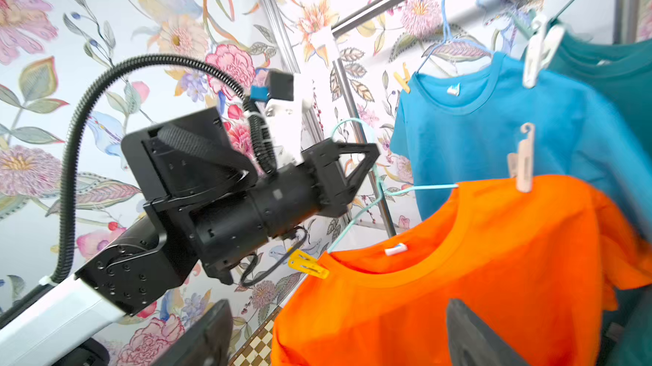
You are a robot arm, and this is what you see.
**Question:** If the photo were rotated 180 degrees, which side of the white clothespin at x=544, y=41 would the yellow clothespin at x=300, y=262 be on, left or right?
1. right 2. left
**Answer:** 1.

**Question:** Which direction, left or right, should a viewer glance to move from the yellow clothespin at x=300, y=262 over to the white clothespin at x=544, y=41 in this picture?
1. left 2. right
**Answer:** 2.

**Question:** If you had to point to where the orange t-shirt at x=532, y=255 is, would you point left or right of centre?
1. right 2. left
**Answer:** 1.

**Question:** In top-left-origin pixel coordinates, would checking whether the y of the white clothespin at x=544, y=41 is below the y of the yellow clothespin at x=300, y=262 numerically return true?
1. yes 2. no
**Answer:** 1.

